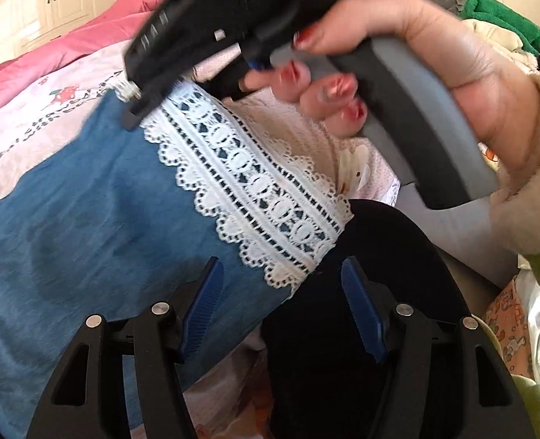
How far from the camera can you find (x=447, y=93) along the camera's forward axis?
0.069 meters

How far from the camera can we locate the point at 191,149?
0.472 feet

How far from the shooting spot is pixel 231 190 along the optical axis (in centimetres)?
14.2

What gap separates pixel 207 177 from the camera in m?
0.142

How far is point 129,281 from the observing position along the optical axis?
11.2cm

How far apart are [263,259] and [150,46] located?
129mm

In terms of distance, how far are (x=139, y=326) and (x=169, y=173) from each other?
0.328ft

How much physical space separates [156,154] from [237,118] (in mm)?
60

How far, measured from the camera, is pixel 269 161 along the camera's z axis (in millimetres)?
146

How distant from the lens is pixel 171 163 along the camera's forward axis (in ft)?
0.468

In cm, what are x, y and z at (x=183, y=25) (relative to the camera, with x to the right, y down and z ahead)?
(-4.0, -8.4, 7.5)

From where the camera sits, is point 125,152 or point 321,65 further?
point 125,152

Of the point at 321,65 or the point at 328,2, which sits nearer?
the point at 328,2

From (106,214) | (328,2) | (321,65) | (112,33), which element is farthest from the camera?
(112,33)

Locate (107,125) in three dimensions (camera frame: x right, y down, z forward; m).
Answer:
(-0.126, -0.069, 0.143)

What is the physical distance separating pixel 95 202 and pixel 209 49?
117mm

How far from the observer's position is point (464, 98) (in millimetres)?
65

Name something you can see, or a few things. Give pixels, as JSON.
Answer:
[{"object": "white lace hem band", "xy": [242, 173]}]
